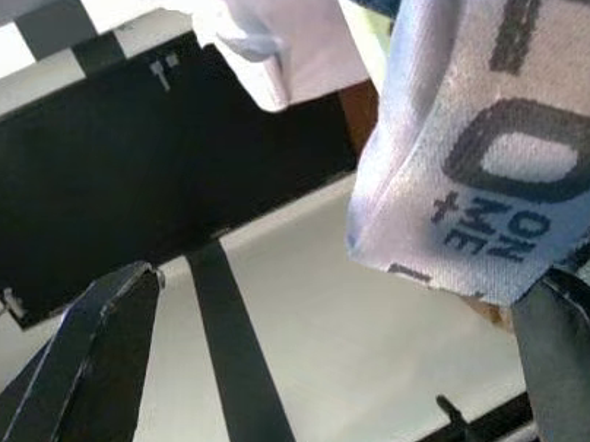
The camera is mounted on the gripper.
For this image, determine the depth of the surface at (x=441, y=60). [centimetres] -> About 7.7 cm from the camera.
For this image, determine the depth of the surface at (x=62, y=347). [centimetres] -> About 8.0 cm from the camera.
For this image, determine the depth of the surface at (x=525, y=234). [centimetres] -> About 8.1 cm from the camera.
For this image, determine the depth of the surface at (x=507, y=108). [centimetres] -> About 7.5 cm from the camera.
